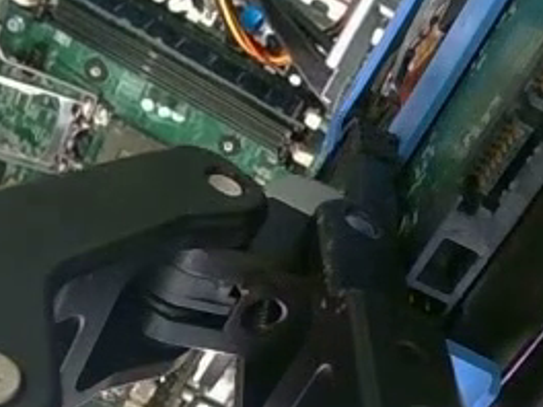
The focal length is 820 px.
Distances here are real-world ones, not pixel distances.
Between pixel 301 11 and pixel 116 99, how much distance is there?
13.1 cm

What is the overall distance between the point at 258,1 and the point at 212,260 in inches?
9.71

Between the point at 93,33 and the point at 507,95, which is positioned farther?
the point at 93,33

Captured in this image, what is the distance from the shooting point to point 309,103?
395 millimetres

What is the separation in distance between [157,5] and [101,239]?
31.5 centimetres

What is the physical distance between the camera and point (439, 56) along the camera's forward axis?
15.6cm

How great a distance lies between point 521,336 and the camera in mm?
127

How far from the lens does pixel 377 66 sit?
0.688 feet

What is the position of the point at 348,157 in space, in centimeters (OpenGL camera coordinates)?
(1.6, 0.9, -16.2)

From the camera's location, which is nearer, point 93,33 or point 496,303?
point 496,303

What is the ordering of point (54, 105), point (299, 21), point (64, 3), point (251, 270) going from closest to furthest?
1. point (251, 270)
2. point (299, 21)
3. point (64, 3)
4. point (54, 105)

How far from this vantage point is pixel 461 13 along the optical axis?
0.512 ft

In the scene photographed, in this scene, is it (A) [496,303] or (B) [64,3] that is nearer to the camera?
(A) [496,303]

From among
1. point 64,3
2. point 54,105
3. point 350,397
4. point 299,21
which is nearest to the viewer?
point 350,397

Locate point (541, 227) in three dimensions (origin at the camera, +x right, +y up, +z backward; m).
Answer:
(0.040, -0.003, -0.118)

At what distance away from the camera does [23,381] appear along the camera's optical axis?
0.074 meters

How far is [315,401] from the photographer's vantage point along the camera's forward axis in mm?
94

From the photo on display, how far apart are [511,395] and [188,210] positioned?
0.060 m

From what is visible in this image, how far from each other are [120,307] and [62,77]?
1.136ft

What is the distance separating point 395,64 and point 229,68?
0.211 metres

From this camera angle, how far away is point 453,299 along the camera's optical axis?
0.415 ft

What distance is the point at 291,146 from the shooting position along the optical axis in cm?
40.6

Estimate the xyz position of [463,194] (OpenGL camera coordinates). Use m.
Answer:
(0.029, 0.001, -0.119)
